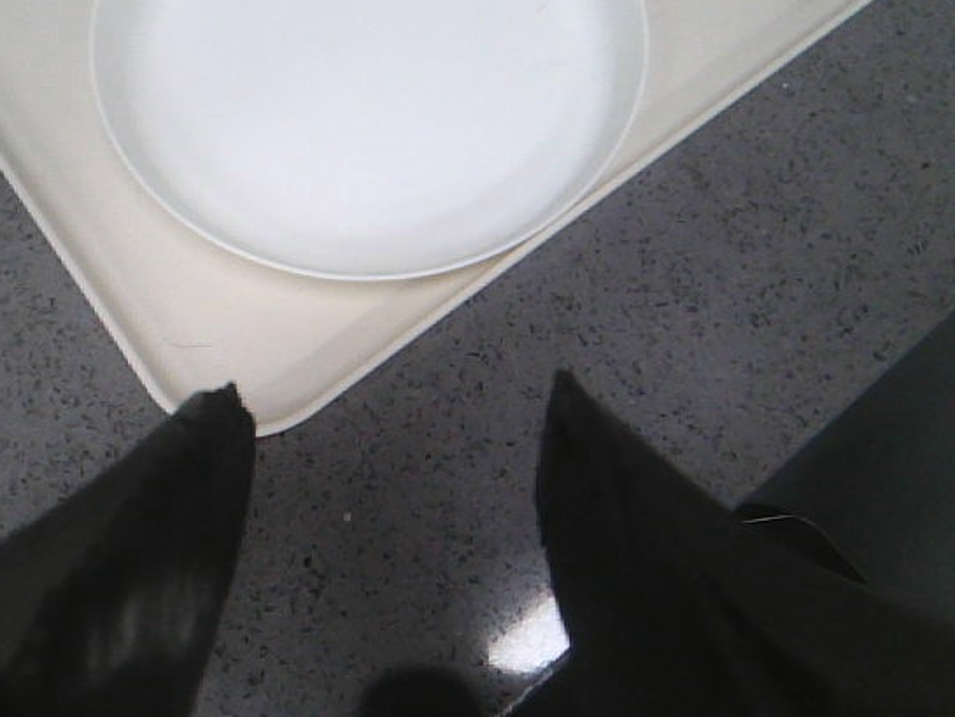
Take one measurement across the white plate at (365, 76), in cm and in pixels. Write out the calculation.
Physical size ≈ 18.3 cm
Edge pixels: (93, 77), (642, 77)
Size in pixels = 642 − 93 = 549 px
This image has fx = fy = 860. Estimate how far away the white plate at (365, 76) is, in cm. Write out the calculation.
Distance = focal length × physical size / size in pixels = 860 × 18.3 / 549 = 28.7 cm
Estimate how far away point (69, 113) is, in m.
0.30
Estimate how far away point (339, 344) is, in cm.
27.0
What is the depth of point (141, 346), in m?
0.27
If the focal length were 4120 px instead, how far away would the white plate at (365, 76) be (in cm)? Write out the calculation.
Distance = focal length × physical size / size in pixels = 4120 × 18.3 / 549 = 137.3 cm
